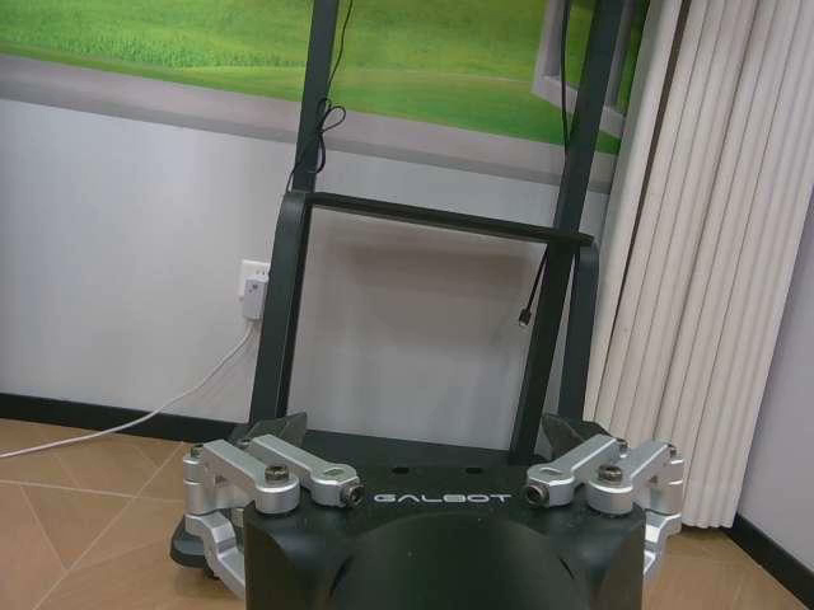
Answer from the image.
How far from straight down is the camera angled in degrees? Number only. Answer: 79
